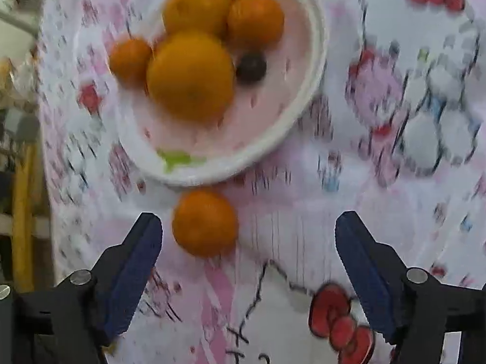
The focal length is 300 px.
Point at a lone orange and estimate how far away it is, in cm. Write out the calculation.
Pixel: (205, 222)
Endpoints: (197, 188), (211, 257)
Size in the image = √((211 - 197)² + (257 - 188)²) = 70 px
Physical size ≈ 4.6 cm
Depth = focal length × physical size / size in the image = 300 × 4.6 / 70 = 19.7 cm
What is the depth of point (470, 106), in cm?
13.9
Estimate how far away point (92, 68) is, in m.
0.306
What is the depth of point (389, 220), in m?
0.148
